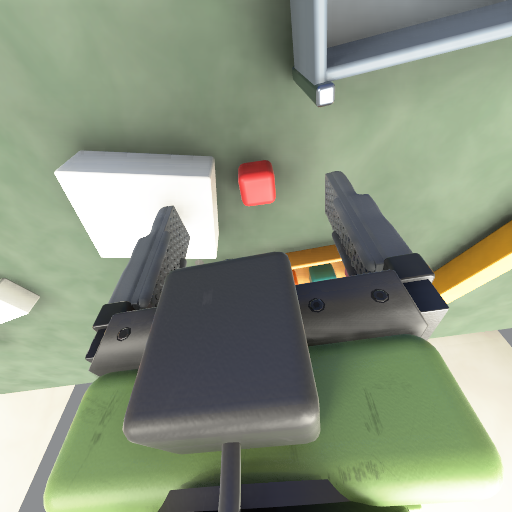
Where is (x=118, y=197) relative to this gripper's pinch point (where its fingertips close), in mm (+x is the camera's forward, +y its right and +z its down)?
(2, -89, -8)

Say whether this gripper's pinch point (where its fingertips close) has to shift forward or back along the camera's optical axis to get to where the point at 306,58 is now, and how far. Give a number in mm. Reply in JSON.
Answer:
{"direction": "back", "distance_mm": 51}

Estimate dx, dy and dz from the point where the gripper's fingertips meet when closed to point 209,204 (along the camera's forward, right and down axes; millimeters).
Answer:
(9, -29, -4)

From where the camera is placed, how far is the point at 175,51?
0.438 feet

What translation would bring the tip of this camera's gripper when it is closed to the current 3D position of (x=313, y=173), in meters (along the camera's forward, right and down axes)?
(0.034, 0.049, -0.035)

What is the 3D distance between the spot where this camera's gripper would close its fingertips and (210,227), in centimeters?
4.0

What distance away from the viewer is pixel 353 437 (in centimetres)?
4.6

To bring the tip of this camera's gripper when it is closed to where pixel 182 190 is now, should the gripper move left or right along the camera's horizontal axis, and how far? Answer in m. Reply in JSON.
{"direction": "left", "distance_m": 0.046}

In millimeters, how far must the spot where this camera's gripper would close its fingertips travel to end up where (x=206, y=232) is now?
46

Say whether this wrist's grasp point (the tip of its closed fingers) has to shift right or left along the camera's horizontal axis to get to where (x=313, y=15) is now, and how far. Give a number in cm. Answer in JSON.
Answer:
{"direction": "right", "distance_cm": 2.4}

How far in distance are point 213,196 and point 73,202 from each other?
93 mm

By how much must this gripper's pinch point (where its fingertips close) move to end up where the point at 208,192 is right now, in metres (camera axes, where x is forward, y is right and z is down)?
(0.003, -0.029, -0.011)

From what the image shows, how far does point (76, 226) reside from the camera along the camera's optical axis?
21.4 centimetres

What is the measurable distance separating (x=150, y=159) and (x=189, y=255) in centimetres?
7.7

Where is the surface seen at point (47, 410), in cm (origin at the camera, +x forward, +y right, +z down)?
(176.3, -155.6, 115.3)

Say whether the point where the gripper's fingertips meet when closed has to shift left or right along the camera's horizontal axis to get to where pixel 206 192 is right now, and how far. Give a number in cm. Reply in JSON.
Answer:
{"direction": "left", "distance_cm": 3.0}

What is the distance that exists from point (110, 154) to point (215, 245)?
0.318 feet

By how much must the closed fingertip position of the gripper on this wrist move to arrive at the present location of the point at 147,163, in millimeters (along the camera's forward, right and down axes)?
(4, -70, -31)

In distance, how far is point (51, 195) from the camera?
19.1cm

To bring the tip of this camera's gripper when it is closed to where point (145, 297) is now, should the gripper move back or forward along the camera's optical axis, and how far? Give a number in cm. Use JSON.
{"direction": "back", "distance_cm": 5.5}
